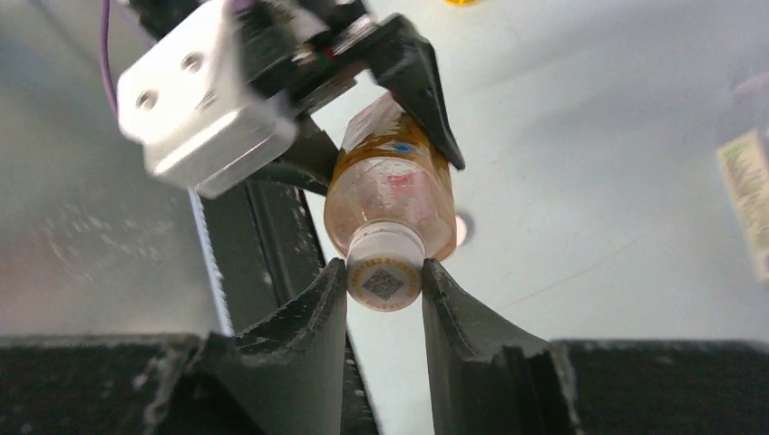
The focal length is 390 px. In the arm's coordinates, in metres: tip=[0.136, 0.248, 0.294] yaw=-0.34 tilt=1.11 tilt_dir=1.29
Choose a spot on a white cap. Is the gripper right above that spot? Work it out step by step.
White cap: at (385, 254)
Where the gripper would land: (385, 264)
Gap right in the picture: about 0.002 m
Gap up in the picture: about 0.003 m
Picture right, in the arm's axes = (cos(yaw), sin(yaw)) = (cos(-0.34), sin(-0.34)) = (0.943, -0.333)
Picture up, in the arm's axes = (-sin(yaw), cos(yaw)) = (0.333, 0.943)
Move = gap right * picture right + gap up * picture up = 0.002 * (0.943, -0.333) + 0.003 * (0.333, 0.943) = (0.003, 0.002) m
Target = tip + move = (0.136, 0.248) + (0.003, 0.002) = (0.139, 0.250) m
Length of the move = sqrt(0.003^2 + 0.002^2) = 0.004 m
Lined up (within 0.02 m)? 0.004 < 0.02, so yes
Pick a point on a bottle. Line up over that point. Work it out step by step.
Bottle: at (388, 212)
Where the gripper would land: (385, 264)
Gap right in the picture: about 0.001 m
Gap up in the picture: about 0.022 m
Picture right, in the arm's axes = (cos(yaw), sin(yaw)) = (cos(-0.34), sin(-0.34)) = (0.943, -0.333)
Picture up, in the arm's axes = (-sin(yaw), cos(yaw)) = (0.333, 0.943)
Move = gap right * picture right + gap up * picture up = 0.001 * (0.943, -0.333) + 0.022 * (0.333, 0.943) = (0.008, 0.020) m
Target = tip + move = (0.136, 0.248) + (0.008, 0.020) = (0.144, 0.268) m
Length of the move = sqrt(0.008^2 + 0.020^2) = 0.022 m
Lined up already (within 0.02 m)? 0.022 >= 0.02, so no
